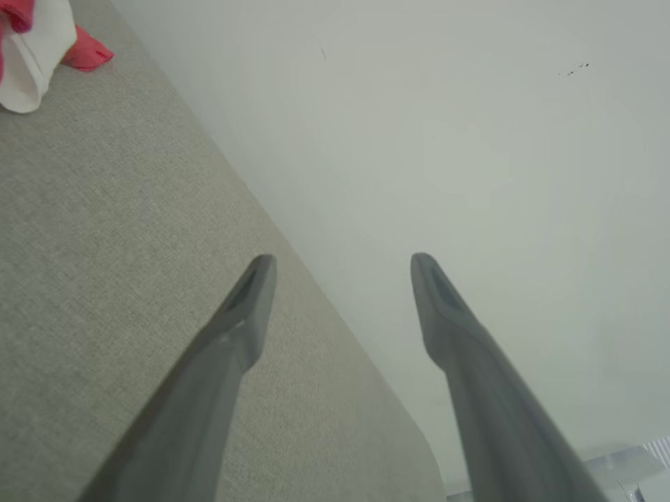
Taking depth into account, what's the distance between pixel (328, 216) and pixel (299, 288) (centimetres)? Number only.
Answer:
24.5
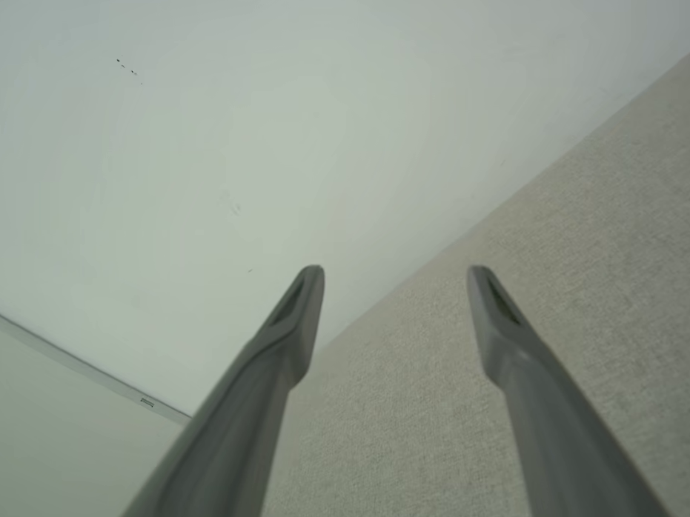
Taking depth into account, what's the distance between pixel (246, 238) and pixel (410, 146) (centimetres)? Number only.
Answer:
35.5
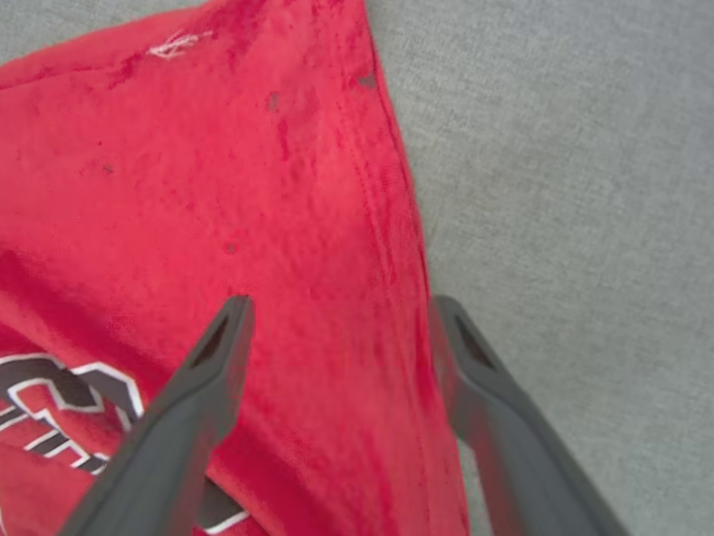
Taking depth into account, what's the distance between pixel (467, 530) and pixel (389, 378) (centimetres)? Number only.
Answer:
8.0
